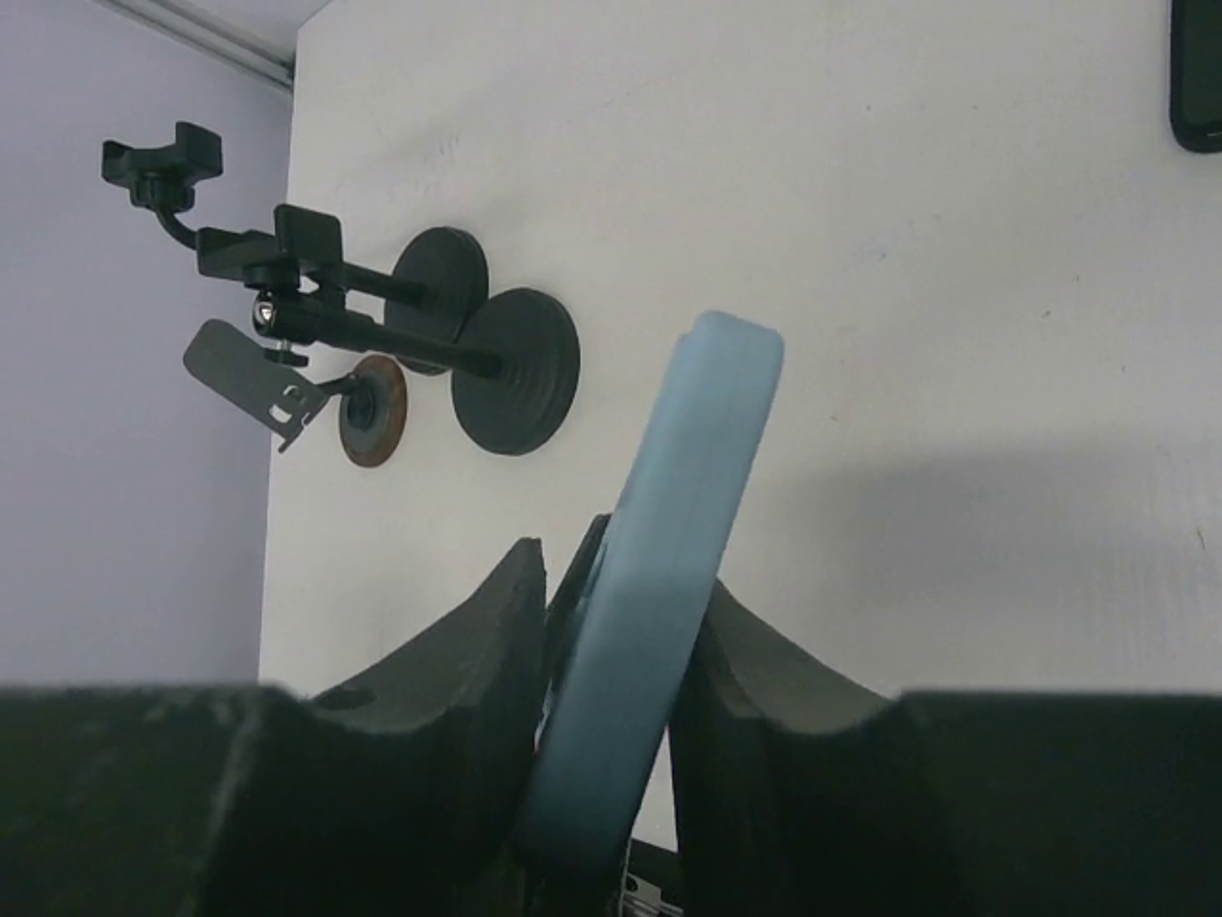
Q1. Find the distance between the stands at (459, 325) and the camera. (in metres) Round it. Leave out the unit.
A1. 0.54

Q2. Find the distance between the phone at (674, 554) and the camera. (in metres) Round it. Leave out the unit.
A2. 0.09

